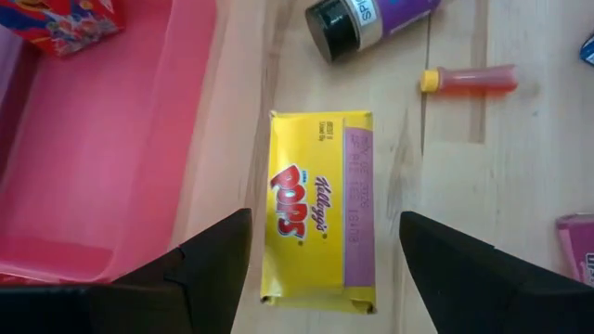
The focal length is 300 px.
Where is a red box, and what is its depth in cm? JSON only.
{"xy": [62, 24], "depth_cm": 25.2}
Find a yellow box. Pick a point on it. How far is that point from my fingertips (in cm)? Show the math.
Where the fingertips would meet: pixel (327, 222), depth: about 11.0 cm
Yellow box: pixel (318, 267), depth: about 10.0 cm
Forward = object depth - fingertip depth = 10.0 - 11.0 = -1.0 cm
Right of the fingertips: about -0.4 cm
Down from the fingertips: about 1.4 cm
Distance = sqrt(forward^2 + right^2 + down^2) = sqrt((-1.0)^2 + (-0.4)^2 + 1.4^2) = 1.8 cm
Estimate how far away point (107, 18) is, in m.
0.264
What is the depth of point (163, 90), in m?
0.200
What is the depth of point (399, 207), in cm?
22.2
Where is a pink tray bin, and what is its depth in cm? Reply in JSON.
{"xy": [91, 176], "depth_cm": 25.9}
